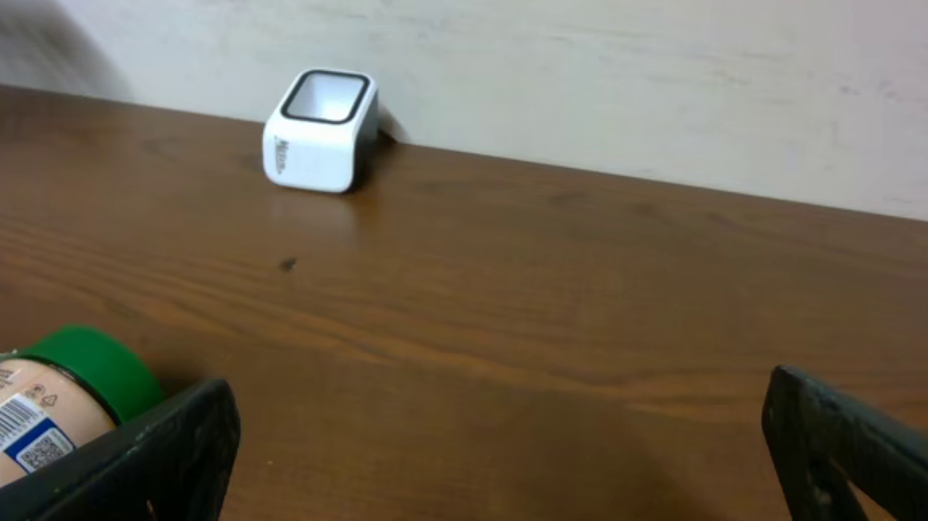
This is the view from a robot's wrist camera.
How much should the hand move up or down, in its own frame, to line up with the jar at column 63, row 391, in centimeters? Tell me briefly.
You'd move 7.7 cm down.
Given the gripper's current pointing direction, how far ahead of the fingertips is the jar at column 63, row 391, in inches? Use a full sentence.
The fingertips would come level with the jar at column 63, row 391 after a forward move of 3.6 in.
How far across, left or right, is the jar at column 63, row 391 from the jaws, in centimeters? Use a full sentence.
With respect to the gripper tips, the lateral displacement of the jar at column 63, row 391 is 17.4 cm left.
